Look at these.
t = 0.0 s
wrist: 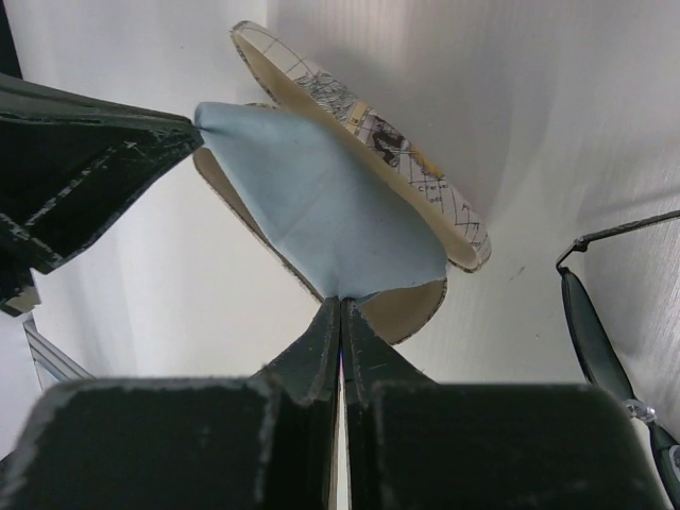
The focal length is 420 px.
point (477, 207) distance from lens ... 8.1 inches
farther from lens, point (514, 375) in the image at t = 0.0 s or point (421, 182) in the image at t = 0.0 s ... Point (514, 375) in the image at t = 0.0 s
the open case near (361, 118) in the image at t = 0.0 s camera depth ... 6.8 inches
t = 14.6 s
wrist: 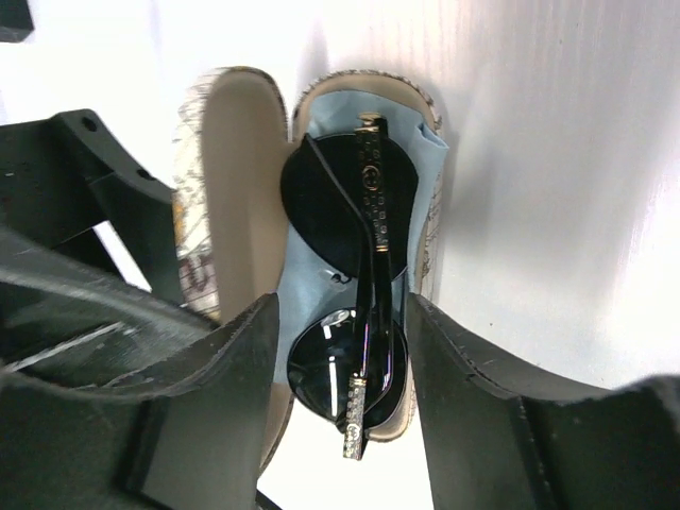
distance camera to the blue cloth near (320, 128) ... 5.8 inches
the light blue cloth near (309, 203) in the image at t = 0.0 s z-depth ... 6.9 inches
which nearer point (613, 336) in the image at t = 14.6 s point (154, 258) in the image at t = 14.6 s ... Point (613, 336) in the image at t = 14.6 s
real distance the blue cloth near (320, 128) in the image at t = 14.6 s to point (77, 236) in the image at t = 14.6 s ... 5.0 inches
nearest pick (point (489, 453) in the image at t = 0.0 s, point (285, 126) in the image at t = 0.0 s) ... Point (489, 453) in the image at t = 0.0 s
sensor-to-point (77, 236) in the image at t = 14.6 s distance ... 7.4 inches
